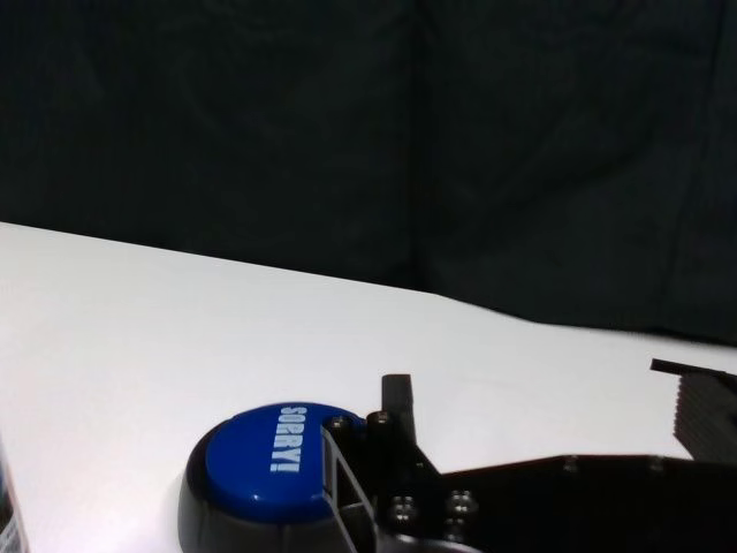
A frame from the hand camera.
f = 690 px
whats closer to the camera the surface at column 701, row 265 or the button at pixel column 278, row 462 the button at pixel column 278, row 462
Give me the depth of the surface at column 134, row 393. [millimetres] about 367 mm
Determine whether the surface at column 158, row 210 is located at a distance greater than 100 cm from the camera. no
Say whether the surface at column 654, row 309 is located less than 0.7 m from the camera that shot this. yes
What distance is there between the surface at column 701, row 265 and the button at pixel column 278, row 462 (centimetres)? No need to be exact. about 29 cm
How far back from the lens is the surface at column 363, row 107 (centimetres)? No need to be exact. about 47 cm
